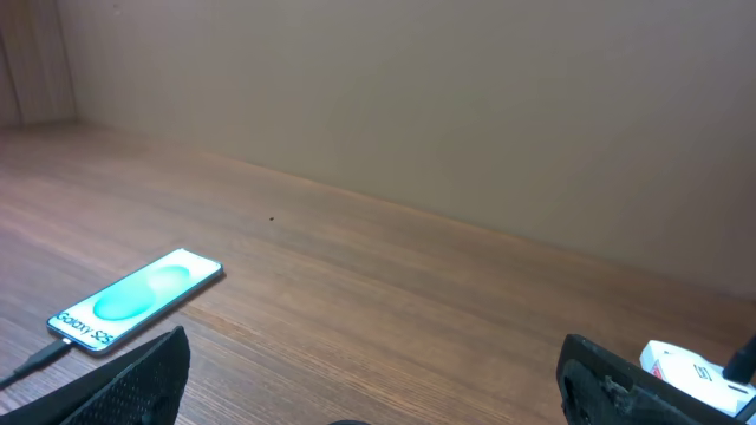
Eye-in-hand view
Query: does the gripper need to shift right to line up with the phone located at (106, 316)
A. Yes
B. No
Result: B
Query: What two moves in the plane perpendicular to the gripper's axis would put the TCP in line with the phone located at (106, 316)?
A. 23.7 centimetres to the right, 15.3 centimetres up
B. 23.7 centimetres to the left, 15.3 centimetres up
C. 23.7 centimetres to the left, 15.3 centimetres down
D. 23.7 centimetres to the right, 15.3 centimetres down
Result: C
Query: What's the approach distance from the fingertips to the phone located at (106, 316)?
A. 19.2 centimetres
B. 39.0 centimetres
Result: A
